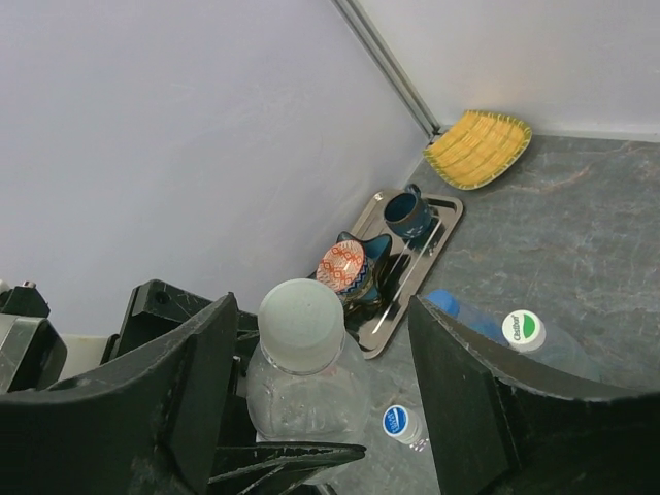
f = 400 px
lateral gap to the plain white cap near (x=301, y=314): Left by 0.8 cm
